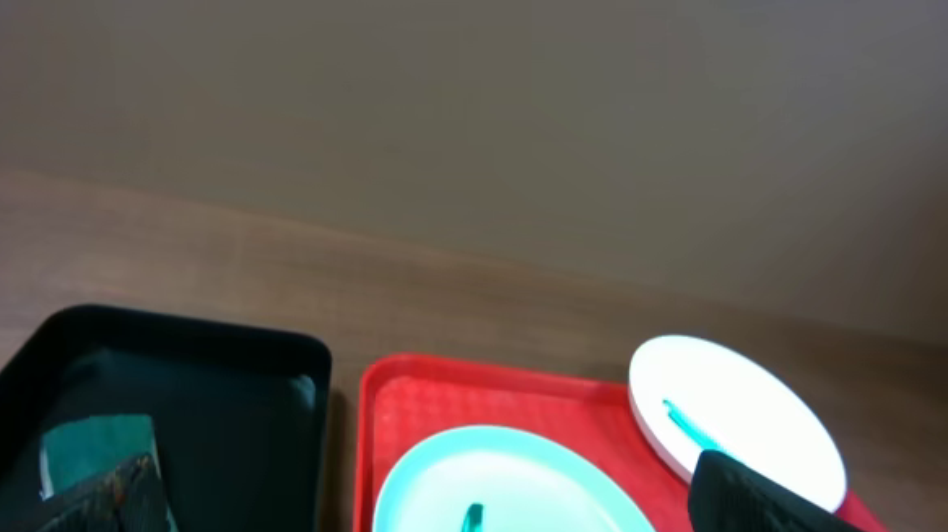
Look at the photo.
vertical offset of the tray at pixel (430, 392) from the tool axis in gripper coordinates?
18.7 cm down

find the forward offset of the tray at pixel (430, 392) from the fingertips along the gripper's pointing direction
approx. 27.8 cm

